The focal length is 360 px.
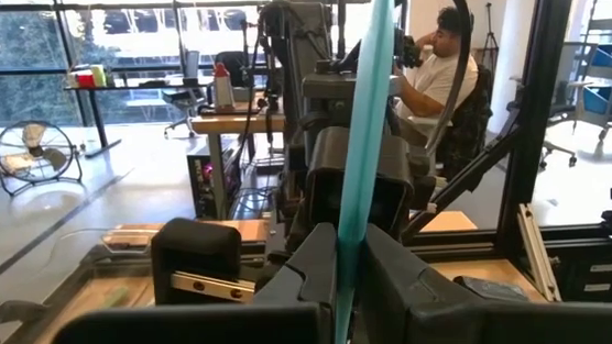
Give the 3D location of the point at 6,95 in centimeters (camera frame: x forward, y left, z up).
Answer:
(419.9, 347.6, 89.3)

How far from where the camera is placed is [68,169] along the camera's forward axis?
3551 mm

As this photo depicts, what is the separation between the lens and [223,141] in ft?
6.547

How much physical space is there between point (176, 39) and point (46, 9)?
4.652 feet

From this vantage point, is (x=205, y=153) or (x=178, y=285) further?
(x=205, y=153)

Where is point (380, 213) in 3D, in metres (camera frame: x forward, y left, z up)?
(0.174, -0.037, -0.021)

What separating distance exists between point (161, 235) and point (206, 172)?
233.1 centimetres

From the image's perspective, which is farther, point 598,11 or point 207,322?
point 598,11

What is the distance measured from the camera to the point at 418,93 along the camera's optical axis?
205.3cm

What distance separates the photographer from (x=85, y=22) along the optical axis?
400.8cm

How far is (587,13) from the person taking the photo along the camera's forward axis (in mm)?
3502

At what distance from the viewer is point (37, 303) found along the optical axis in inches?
19.73

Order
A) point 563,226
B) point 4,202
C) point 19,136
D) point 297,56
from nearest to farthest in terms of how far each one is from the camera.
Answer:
point 297,56 → point 563,226 → point 4,202 → point 19,136

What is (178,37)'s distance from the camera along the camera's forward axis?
4.042m

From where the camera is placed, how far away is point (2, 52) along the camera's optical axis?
4.089 meters

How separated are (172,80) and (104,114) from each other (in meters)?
1.006

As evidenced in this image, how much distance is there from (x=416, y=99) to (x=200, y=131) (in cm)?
121.7

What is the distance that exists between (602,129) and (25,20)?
6416 millimetres

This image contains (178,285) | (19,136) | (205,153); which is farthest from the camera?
(19,136)

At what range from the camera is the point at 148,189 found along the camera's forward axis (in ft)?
10.305

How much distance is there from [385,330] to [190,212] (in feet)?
9.061

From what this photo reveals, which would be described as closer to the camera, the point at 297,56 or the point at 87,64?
the point at 297,56

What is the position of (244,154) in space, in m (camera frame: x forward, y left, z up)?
(2.936, 0.497, 0.143)
